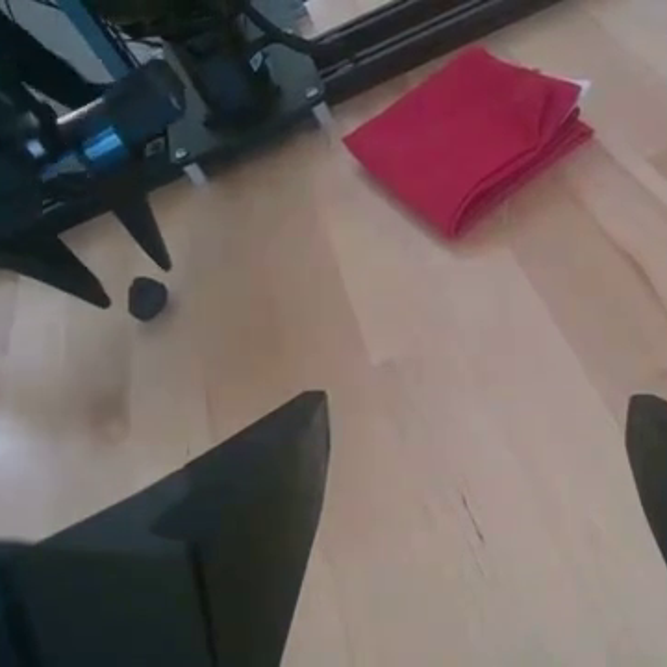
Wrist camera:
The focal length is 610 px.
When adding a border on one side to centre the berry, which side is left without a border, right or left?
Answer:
right
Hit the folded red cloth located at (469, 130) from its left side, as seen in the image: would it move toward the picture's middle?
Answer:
no
